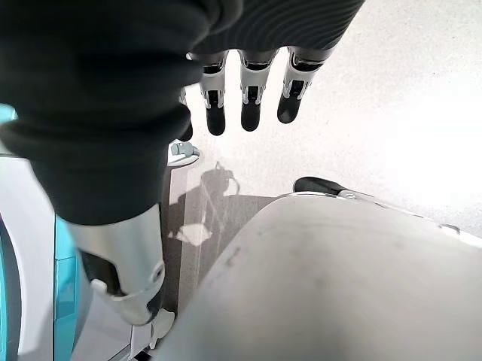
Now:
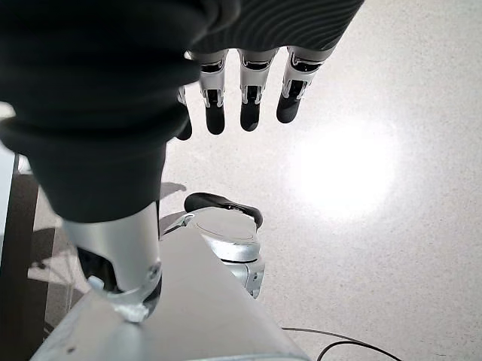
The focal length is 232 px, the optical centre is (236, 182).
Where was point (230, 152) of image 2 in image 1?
[341, 135]
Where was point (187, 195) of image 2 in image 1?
[293, 178]
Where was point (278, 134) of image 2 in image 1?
[399, 114]
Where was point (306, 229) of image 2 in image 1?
[431, 219]
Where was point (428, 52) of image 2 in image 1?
out of view
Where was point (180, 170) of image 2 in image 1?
[287, 155]
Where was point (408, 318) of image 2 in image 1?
out of view
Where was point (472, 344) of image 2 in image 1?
out of view
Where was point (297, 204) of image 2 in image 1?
[420, 192]
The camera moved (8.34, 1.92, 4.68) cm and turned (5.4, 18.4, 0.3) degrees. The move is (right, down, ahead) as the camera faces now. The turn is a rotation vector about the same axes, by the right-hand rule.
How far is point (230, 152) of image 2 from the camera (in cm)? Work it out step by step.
Match in image 1: (341, 135)
Lens distortion: small
Corrected for the turn = (341, 135) rotated by (-5.4, -18.4, -0.3) degrees = (259, 160)
Disparity in x = 259 - 230 = 29 px
Pixels from centre = 259 - 236 = 23 px
Depth = (focal length × move right - pixels from centre × move ahead) / disparity = (232 × 8.34 - 23 × 4.68) / 29 = (1934.88 - 107.64) / 29 = 1827.24 / 29 = 63.0 cm
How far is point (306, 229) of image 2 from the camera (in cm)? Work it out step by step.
Match in image 1: (431, 219)
Lens distortion: small
Corrected for the turn = (431, 219) rotated by (-5.4, -18.4, -0.3) degrees = (330, 233)
Disparity in x = 330 - 306 = 24 px
Pixels from centre = 330 - 236 = 94 px
Depth = (focal length × move right - pixels from centre × move ahead) / disparity = (232 × 8.34 - 94 × 4.68) / 24 = (1934.88 - 439.92) / 24 = 1494.96 / 24 = 62.3 cm
